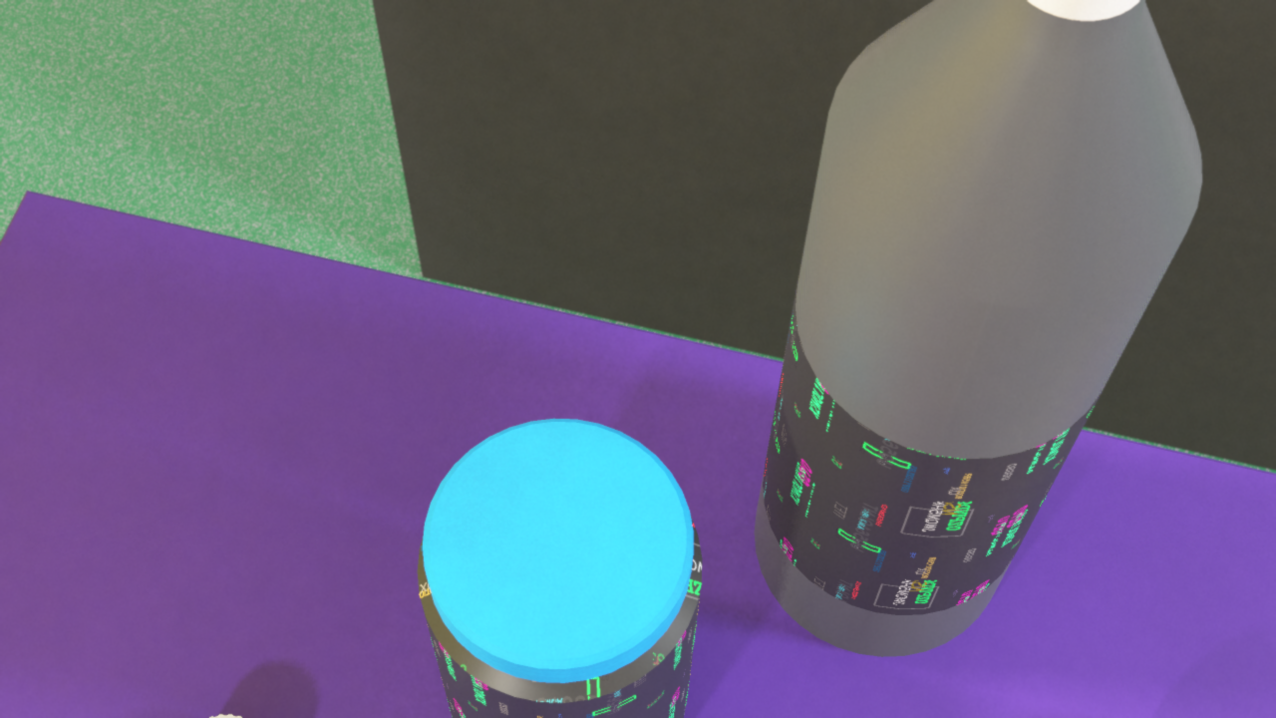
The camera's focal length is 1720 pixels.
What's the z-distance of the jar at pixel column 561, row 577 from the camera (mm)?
Approx. 455 millimetres
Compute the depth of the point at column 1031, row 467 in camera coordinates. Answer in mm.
Approx. 464 millimetres
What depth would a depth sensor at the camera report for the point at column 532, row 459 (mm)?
Approx. 472 millimetres
